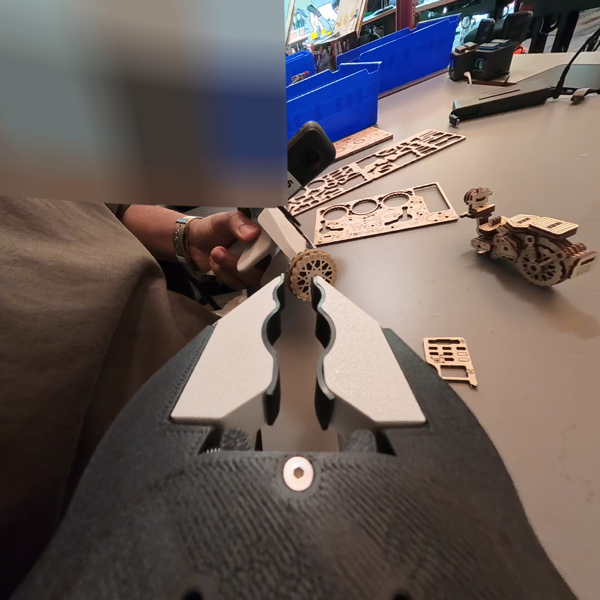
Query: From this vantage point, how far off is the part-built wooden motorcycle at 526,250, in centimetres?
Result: 19.6cm
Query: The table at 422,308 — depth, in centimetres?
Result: 21.8cm
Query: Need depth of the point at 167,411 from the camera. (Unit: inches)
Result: 2.6in
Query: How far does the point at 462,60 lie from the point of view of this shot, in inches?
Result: 23.1in
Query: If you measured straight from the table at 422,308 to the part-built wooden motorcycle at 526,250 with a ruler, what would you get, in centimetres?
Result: 8.7cm
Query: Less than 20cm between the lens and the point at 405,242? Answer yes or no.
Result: No
